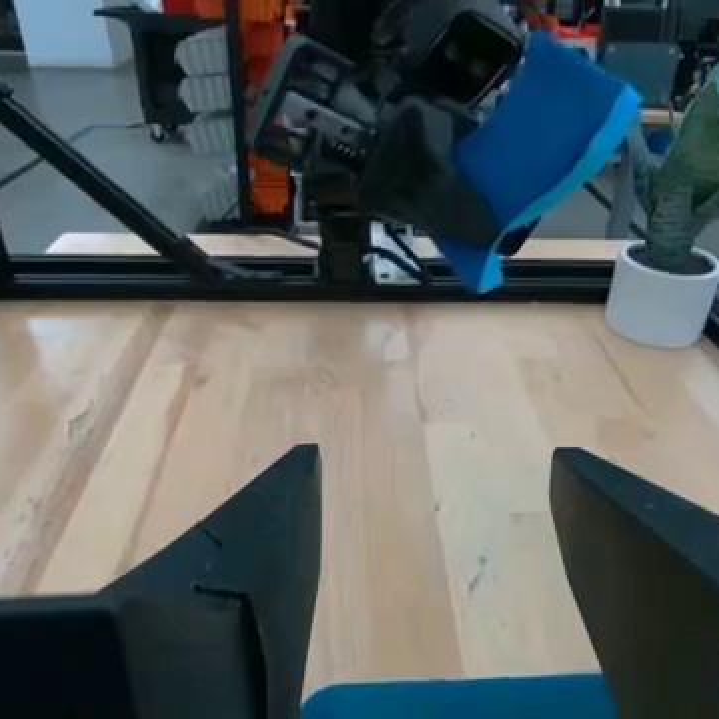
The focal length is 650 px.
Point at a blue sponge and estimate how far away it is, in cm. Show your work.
Location: (552, 132)
Edge pixels: (455, 269), (592, 65)
Size in pixels = √((592 − 455)² + (269 − 65)²) = 246 px
Real size ≈ 10.0 cm
Distance = focal length × real size ÷ size in pixels = 650 × 10.0 ÷ 246 = 26.4 cm
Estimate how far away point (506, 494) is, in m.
0.442
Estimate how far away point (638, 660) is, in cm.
7.9
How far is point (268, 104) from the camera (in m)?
0.293
